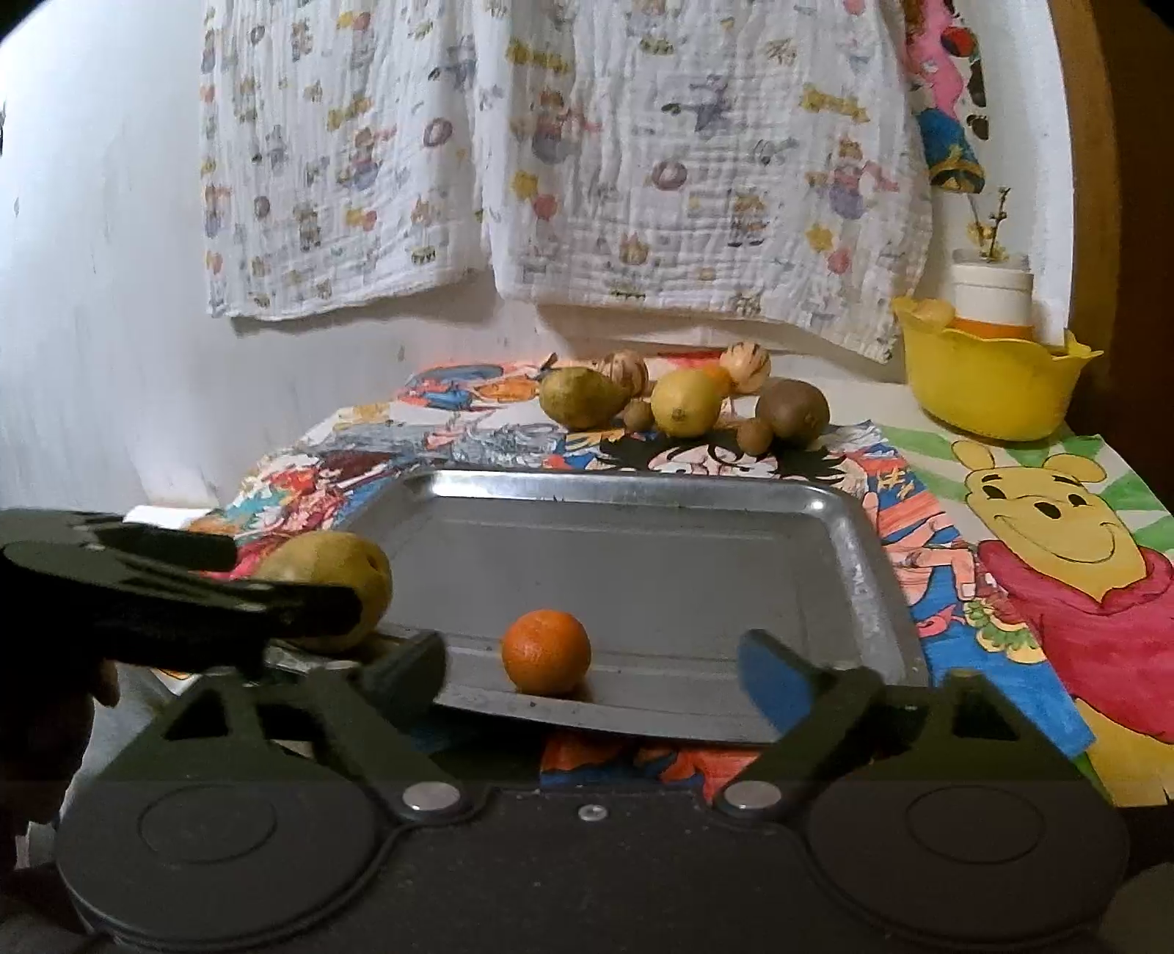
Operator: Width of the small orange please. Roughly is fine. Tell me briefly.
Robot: Looks like 0.03 m.
